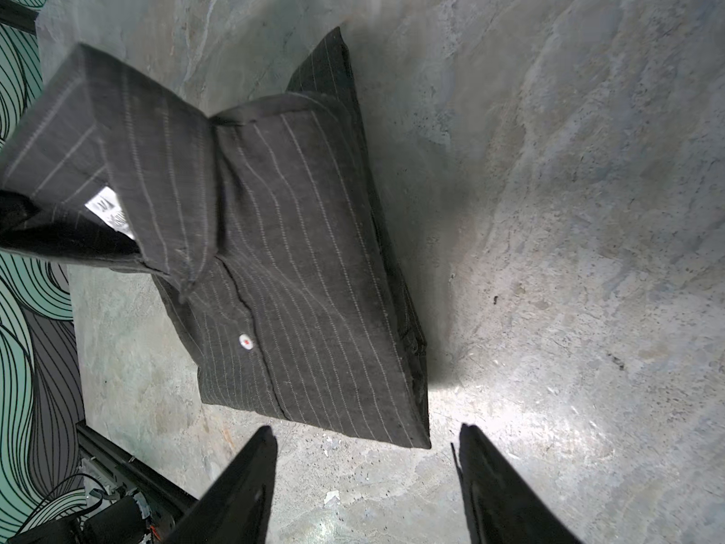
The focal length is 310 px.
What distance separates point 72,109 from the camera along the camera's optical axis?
11.4cm

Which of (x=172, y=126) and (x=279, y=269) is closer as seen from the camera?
(x=172, y=126)

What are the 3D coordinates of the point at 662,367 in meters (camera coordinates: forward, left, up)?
(0.138, -0.136, -0.041)

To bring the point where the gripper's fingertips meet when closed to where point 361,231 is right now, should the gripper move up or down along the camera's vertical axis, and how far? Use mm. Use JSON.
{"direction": "up", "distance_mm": 66}

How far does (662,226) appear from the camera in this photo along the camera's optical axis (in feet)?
0.437

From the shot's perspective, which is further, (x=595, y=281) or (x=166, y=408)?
(x=166, y=408)

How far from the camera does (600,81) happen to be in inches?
5.51

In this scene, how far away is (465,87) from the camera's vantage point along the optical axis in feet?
0.564

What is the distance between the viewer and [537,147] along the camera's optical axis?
156mm

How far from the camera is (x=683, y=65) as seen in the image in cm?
12.5

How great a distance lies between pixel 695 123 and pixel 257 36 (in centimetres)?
29.3

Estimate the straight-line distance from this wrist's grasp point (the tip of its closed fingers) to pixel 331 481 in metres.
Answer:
0.201

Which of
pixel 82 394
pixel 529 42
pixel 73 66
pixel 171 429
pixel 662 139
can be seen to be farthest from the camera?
pixel 82 394

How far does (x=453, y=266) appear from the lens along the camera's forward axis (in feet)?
0.606

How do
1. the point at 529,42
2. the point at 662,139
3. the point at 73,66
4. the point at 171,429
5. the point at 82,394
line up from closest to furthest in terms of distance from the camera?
the point at 73,66 < the point at 662,139 < the point at 529,42 < the point at 171,429 < the point at 82,394

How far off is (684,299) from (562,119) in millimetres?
94

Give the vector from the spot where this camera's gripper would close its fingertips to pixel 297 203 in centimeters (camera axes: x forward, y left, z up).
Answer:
(3.1, 2.6, 7.6)

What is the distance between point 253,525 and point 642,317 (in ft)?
0.568

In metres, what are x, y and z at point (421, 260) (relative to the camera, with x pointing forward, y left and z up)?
(0.195, -0.038, 0.007)

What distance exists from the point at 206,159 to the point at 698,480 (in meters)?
0.247

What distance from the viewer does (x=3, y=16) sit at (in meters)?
0.552

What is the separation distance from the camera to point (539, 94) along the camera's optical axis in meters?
0.153

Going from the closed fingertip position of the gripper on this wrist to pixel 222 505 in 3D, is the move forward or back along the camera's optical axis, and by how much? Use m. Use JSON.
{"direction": "back", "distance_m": 0.029}

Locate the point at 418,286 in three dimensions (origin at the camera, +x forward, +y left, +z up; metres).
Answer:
(0.198, -0.036, -0.009)

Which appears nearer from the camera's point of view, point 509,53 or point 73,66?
point 73,66

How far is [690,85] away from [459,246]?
0.373 feet

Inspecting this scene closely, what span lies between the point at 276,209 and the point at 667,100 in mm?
172
